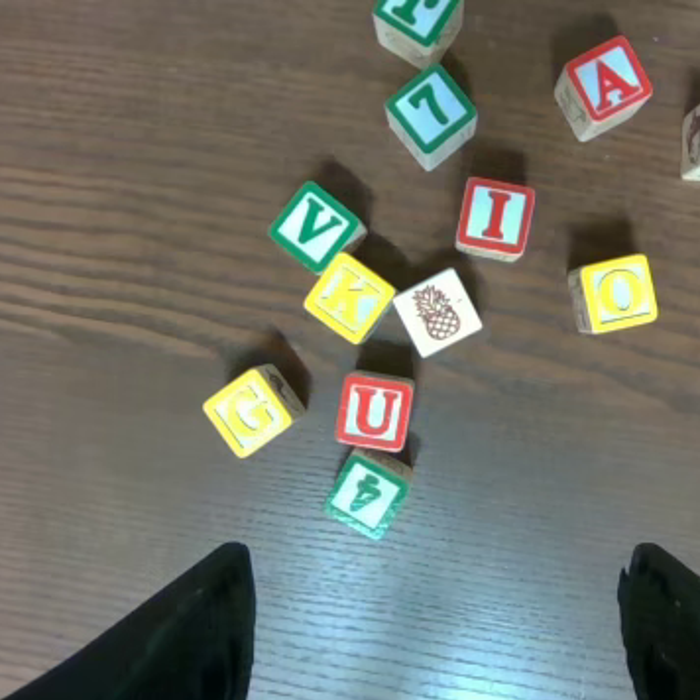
1. Along the direction of approach, how far does the yellow-faced cube seen at [352, 295] lie ahead of the tips?
About 190 mm.
2. Along the approach direction, how far must the gripper still advance to reach the pineapple-picture cube seen at [435, 307]?
About 188 mm.
3. Does the yellow-faced cube seen at [352, 295] sit on the left-hand side of the gripper in this picture? Return a boolean.
True
